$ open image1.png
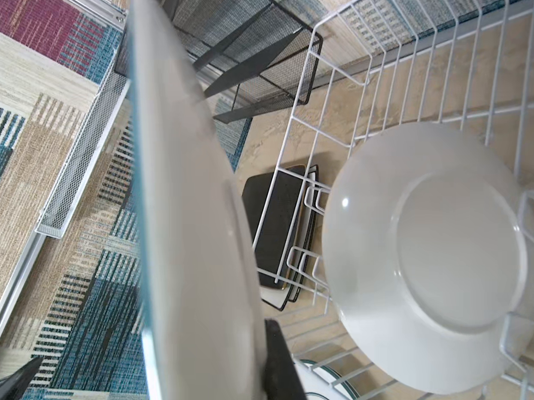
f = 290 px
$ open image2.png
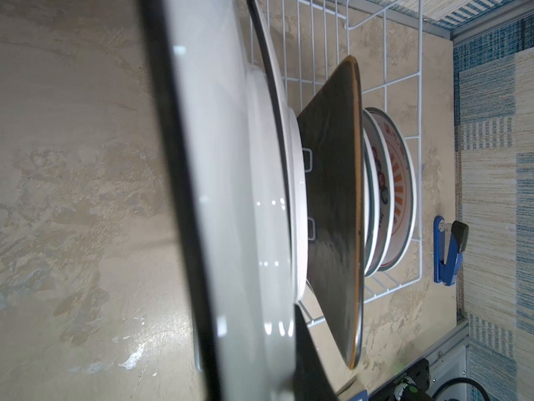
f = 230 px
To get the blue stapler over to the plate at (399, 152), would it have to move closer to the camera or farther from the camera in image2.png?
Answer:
Closer
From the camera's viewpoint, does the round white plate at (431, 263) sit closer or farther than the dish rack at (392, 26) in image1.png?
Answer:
Closer
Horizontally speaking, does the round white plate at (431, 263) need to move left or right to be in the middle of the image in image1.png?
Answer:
Left
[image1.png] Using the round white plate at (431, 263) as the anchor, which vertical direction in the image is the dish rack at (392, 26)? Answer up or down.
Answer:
Up
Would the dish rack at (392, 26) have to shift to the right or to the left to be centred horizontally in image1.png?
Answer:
Left
